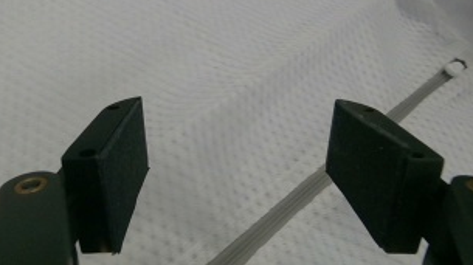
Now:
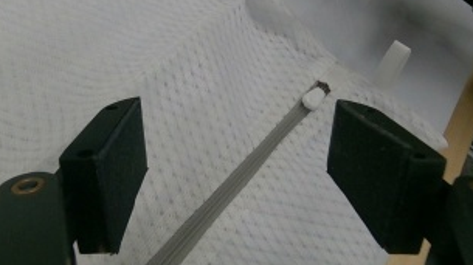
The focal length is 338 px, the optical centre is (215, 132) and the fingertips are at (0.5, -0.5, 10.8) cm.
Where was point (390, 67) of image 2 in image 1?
out of view
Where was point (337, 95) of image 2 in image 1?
out of view
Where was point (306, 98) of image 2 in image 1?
[449, 67]
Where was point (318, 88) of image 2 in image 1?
[457, 62]
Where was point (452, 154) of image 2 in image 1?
out of view
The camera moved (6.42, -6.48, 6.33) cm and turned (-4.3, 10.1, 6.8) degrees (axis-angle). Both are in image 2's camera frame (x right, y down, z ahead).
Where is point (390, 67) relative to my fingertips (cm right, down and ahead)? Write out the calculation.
Match in image 1: out of view, so can't triangulate
Estimated depth ≈ 21.0 cm
Right of the camera = (x - centre x) * depth / focal length = (390 - 215) * 21.0 / 338 = 10.9 cm
Down from the camera = (y - centre y) * depth / focal length = (67 - 132) * 21.0 / 338 = -4.0 cm
From the fingertips = (right, down, depth) - fingertips = (10.9, -4.0, 21.0) - (0.5, -0.5, 10.8) = (10.4, -3.5, 10.2) cm
Between the fingers? no
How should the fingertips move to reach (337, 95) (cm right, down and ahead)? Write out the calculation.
Match in image 1: out of view, so can't triangulate
Estimated depth ≈ 22.2 cm
Right of the camera = (x - centre x) * depth / focal length = (337 - 215) * 22.2 / 338 = 8.0 cm
Down from the camera = (y - centre y) * depth / focal length = (95 - 132) * 22.2 / 338 = -2.4 cm
From the fingertips = (right, down, depth) - fingertips = (8.0, -2.4, 22.2) - (0.5, -0.5, 10.8) = (7.5, -1.9, 11.4) cm
Between the fingers? no
